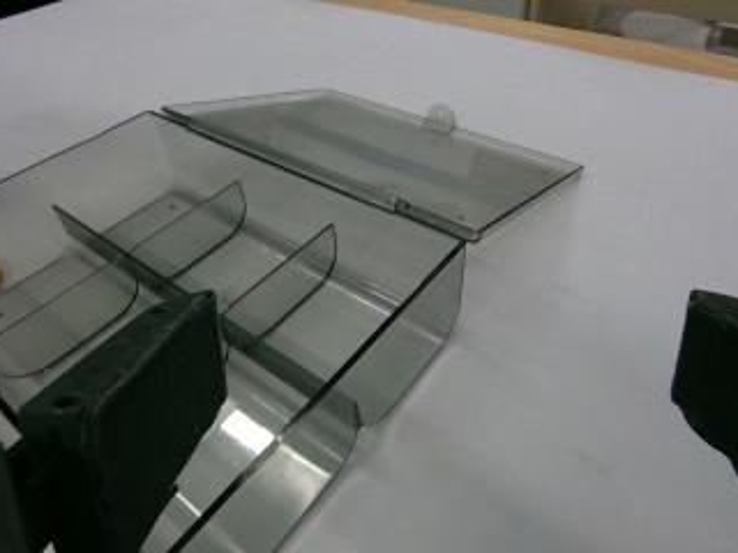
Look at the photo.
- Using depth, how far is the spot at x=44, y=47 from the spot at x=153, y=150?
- Around 311 millimeters.
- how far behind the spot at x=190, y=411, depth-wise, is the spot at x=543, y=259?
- Around 137 millimeters.
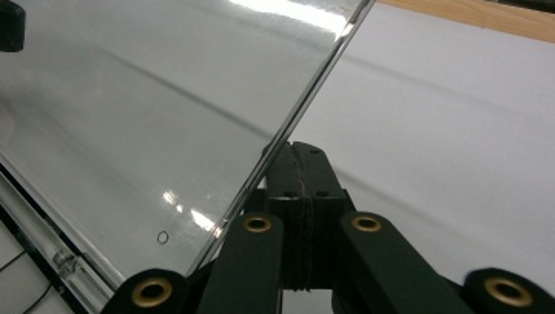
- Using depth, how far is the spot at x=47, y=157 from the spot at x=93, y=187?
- Around 38 millimeters.
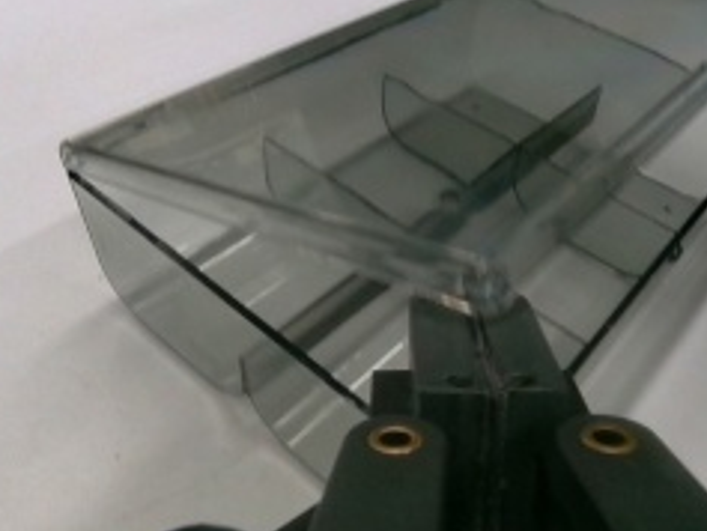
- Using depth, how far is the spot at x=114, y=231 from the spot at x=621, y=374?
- Around 142 millimeters.
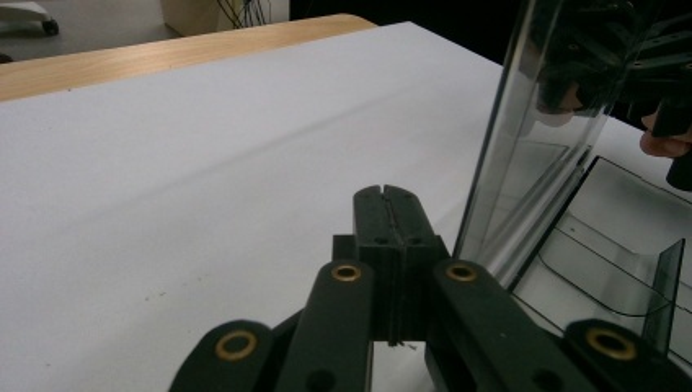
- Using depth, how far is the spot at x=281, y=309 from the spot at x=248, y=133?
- Around 129 millimeters.
